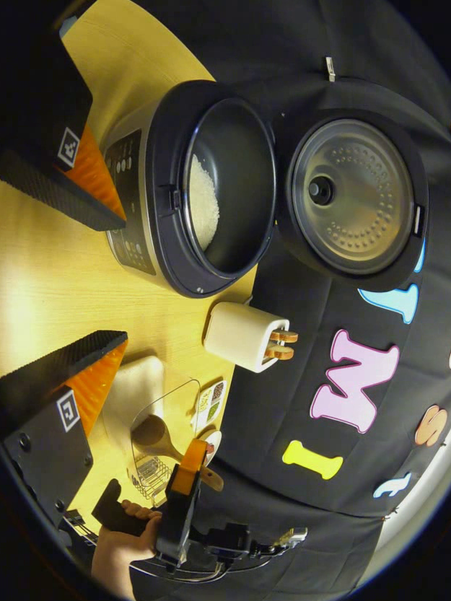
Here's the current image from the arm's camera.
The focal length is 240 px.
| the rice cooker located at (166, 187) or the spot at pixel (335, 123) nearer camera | The rice cooker located at (166, 187). |
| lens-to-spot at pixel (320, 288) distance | 68 cm. |
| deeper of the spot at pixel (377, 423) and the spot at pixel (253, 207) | The spot at pixel (377, 423). |
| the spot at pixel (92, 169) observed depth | 8 cm. |
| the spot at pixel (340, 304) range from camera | 66 cm. |
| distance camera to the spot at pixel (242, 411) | 88 cm. |
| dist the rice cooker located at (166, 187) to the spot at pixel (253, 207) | 20 cm. |
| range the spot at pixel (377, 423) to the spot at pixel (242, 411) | 63 cm. |
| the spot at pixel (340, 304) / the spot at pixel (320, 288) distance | 9 cm. |
